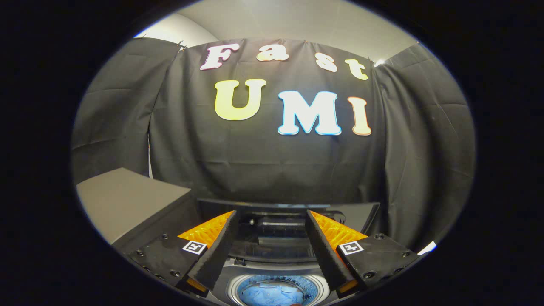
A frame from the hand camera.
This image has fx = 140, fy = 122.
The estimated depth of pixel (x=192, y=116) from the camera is 726 mm.
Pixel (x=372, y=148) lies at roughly 756 mm from the camera.
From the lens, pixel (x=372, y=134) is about 753 mm away.
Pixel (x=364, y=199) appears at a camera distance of 790 mm.
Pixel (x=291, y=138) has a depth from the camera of 747 mm.
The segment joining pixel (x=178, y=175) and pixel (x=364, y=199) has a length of 1277 mm.
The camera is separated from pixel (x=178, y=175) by 756 mm.
